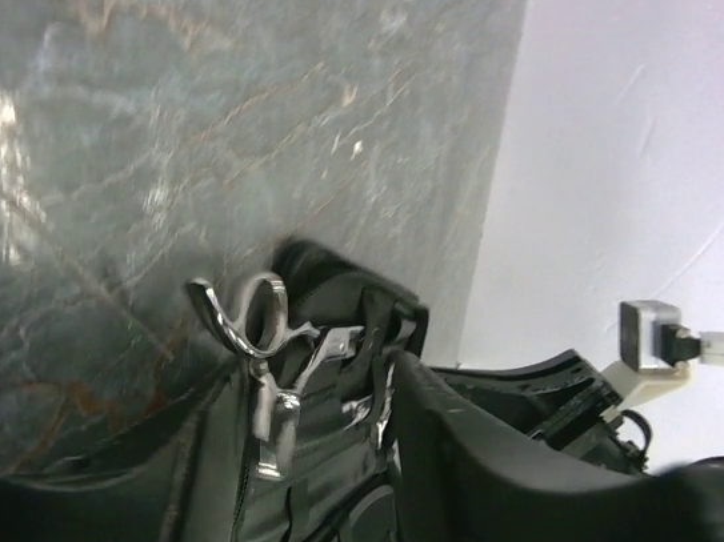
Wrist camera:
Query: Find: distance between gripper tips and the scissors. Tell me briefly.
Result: Around 0.017 m to the scissors.
